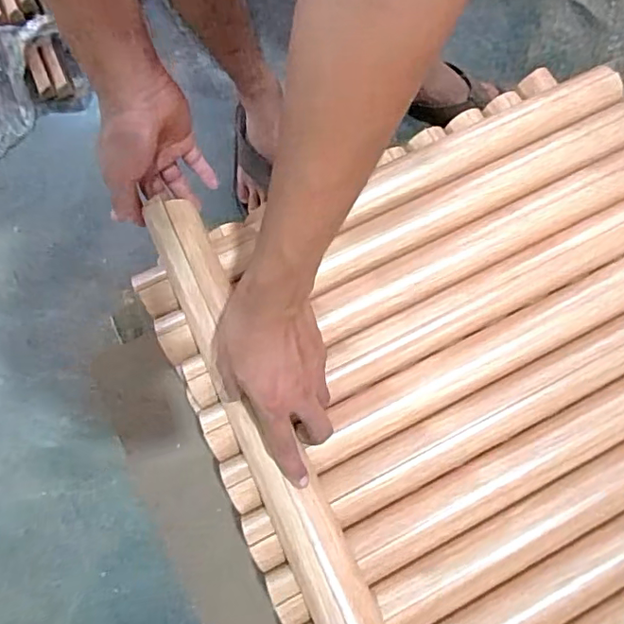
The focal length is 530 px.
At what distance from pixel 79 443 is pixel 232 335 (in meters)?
0.46

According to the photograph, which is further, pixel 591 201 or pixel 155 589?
pixel 155 589

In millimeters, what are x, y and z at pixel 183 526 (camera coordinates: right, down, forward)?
(-127, 218, 555)

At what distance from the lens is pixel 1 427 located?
75.7cm

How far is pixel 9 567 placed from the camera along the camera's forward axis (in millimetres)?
699

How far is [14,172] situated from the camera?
88.0cm

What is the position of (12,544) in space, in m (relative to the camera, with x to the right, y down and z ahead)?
(-0.375, 0.295, 0.710)

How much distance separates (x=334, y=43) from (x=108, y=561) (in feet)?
2.19

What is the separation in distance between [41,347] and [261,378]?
52.2 centimetres

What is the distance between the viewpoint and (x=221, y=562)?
1.778 ft

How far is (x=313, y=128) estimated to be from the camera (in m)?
0.28

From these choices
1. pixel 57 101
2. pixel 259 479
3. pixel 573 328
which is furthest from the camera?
pixel 57 101

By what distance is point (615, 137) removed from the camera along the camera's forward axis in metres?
0.54

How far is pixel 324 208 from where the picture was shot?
311 mm

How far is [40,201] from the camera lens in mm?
860

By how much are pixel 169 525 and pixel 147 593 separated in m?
0.18

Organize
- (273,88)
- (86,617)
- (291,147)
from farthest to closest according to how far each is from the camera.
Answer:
(273,88) → (86,617) → (291,147)

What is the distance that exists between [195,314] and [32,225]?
484 mm

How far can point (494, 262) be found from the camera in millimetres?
522

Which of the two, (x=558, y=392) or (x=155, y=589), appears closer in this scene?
(x=558, y=392)

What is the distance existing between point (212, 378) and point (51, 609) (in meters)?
0.42

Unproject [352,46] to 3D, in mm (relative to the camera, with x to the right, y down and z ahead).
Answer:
(20, -121, 244)

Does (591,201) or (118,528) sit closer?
(591,201)
